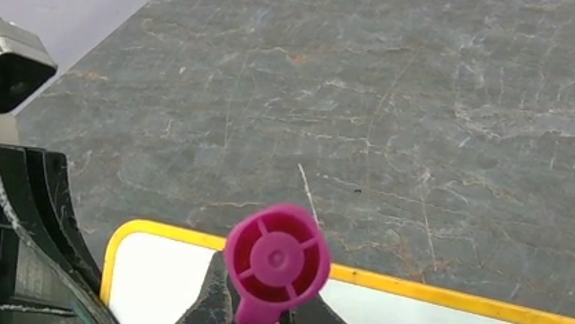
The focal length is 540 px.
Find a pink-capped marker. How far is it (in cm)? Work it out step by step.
Location: (277, 257)
Opposite edges: (230, 276), (329, 258)
Size in pixels = √((329 − 230)² + (276 − 258)²) = 101 px
True size ≈ 1.6 cm
Distance from the camera = focal length × true size / size in pixels = 540 × 1.6 / 101 = 8.6 cm
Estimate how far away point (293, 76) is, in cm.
50.7
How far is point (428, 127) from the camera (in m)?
0.425
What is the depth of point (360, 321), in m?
0.205
